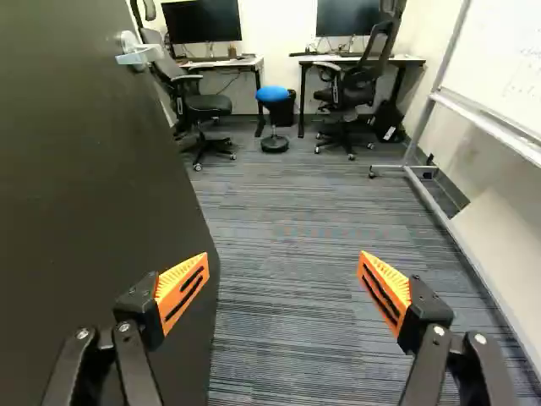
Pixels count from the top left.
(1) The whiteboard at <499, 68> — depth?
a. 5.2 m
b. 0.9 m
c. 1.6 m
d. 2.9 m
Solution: b.
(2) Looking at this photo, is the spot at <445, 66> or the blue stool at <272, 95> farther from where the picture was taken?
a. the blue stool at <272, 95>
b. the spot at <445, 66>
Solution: a.
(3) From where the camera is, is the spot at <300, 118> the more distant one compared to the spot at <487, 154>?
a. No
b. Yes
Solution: b.
